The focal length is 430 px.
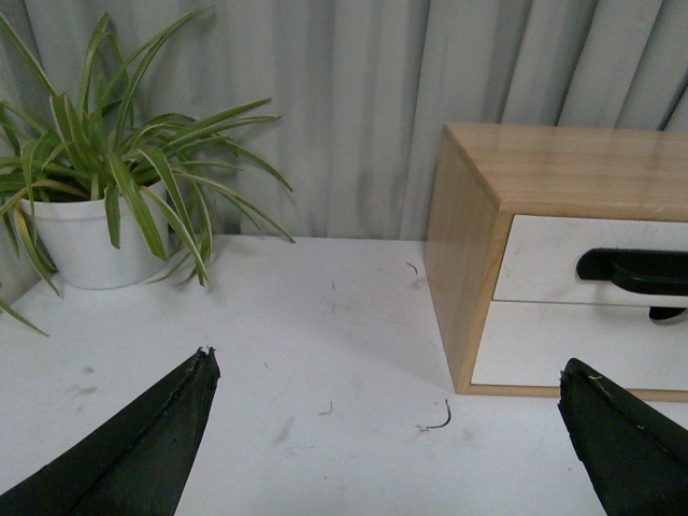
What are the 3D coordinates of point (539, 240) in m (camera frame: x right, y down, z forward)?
(0.152, -0.019, 0.332)

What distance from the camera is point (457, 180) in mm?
462

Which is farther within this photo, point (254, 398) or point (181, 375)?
point (254, 398)

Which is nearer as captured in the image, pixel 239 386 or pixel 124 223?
pixel 239 386

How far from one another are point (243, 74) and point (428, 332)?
1.362 feet

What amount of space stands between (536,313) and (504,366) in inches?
2.63

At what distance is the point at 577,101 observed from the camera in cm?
55.7

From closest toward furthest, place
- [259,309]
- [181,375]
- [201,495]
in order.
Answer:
[181,375], [201,495], [259,309]

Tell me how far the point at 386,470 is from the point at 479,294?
0.17 meters

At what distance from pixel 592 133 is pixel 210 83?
1.648 ft

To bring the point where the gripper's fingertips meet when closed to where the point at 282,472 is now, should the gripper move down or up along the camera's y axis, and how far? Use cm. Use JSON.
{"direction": "down", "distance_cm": 15.0}

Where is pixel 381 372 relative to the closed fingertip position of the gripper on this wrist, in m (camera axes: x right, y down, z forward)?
(0.031, 0.093, 0.352)

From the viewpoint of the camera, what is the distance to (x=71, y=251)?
517mm

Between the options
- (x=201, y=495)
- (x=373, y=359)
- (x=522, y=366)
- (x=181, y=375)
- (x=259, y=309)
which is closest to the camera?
(x=181, y=375)

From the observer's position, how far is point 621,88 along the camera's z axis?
0.55 meters

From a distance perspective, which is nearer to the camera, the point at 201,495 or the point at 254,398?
the point at 201,495

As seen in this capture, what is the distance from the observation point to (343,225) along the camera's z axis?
0.70 metres

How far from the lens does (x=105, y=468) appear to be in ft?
0.21

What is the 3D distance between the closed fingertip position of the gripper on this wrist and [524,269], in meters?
0.28

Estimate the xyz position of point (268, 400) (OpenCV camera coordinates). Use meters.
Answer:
(-0.073, 0.133, 0.417)

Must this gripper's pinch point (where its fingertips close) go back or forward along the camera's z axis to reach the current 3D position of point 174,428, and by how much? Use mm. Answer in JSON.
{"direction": "back", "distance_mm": 21}

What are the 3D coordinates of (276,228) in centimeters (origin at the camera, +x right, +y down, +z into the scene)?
(-10.7, -5.7, 68.8)

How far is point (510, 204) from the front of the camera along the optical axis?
1.055 ft

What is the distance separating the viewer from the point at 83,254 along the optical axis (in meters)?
0.52

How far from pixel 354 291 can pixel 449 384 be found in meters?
0.19

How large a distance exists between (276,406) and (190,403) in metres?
0.34

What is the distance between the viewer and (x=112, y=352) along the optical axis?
1.529ft
